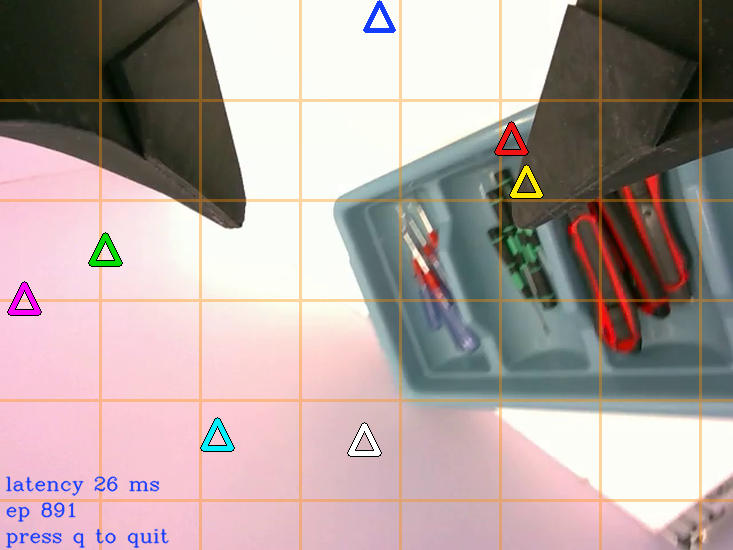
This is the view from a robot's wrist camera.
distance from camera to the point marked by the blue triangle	0.538 m
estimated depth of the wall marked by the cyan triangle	0.524 m
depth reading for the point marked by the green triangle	0.750 m
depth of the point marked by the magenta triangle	0.628 m
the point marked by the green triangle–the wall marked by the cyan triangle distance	0.415 m
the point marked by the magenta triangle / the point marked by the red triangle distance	0.674 m
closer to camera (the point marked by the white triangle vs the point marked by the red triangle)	The point marked by the red triangle
